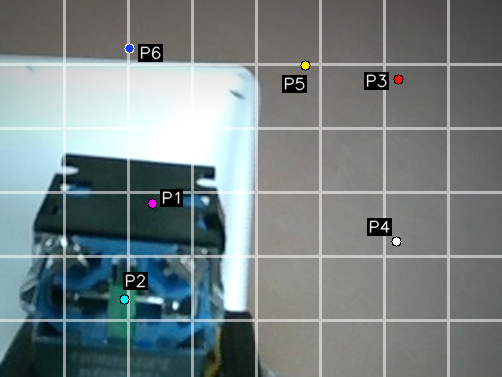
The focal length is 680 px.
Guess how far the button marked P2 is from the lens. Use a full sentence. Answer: The button marked P2 appears at a camera distance of 12.6 centimeters.
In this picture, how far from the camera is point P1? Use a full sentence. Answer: Point P1 sits 13.8 centimeters from the camera.
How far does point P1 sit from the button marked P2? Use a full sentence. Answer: distance from the button marked P2 to point P1 is roughly 2.1 centimeters
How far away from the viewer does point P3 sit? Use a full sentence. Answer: The z-distance from the camera to point P3 is 48.9 centimeters.
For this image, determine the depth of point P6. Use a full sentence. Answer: The range from the camera to point P6 is 49.6 centimeters.
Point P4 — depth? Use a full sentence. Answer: In this image, the depth of point P4 is roughly 48.7 centimeters.
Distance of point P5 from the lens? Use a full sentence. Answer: The depth of point P5 is 49.1 centimeters.
